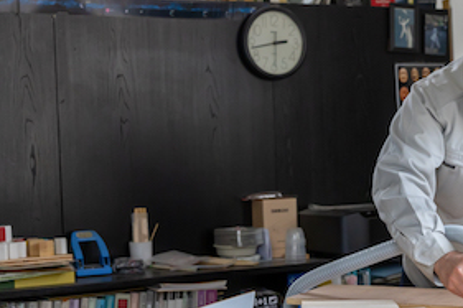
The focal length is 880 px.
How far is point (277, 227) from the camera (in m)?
3.49
